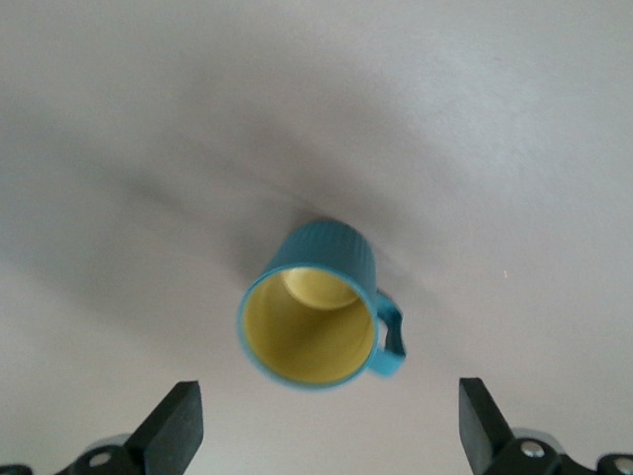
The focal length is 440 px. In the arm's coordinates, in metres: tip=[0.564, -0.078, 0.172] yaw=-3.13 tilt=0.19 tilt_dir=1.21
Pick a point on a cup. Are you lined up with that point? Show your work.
Cup: at (315, 307)
Going straight down, the gripper lands at: (358, 242)
Offset right in the image ≈ -0.033 m
Offset up in the image ≈ -0.050 m
Image right, in the arm's axes = (cos(yaw), sin(yaw)) = (cos(-3.13), sin(-3.13)) = (-1.000, -0.012)
Image up, in the arm's axes = (-sin(yaw), cos(yaw)) = (0.012, -1.000)
Move = offset right × image right + offset up × image up = -0.033 × (-1.000, -0.012) + (-0.050) × (0.012, -1.000) = (0.032, 0.050) m
Target = tip + move = (0.564, -0.078) + (0.032, 0.050) = (0.596, -0.028) m
Distance to move = √(0.032² + 0.050²) = 0.059 m
Lined up (within 0.02 m)? 0.059 ≥ 0.02, so no
